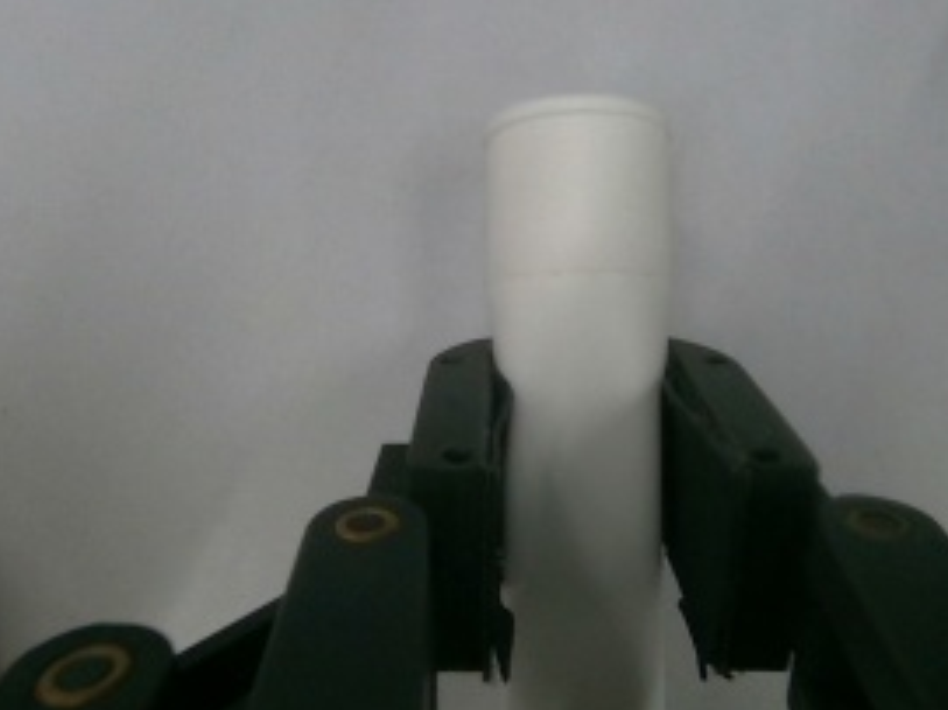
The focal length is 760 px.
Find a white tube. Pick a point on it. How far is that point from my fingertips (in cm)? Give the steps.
Where the fingertips would meet: at (562, 411), depth ≈ 11.4 cm
White tube: at (578, 400), depth ≈ 7.8 cm
Forward = object depth - fingertip depth = 7.8 - 11.4 = -3.6 cm
Right of the fingertips ≈ -0.1 cm
Down from the fingertips ≈ -0.3 cm
Straight-line distance = √(forward² + right² + down²) = √((-3.6)² + (-0.1)² + (-0.3)²) = 3.6 cm
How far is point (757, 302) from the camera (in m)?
0.113
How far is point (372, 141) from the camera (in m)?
0.117
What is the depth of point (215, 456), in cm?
11.3
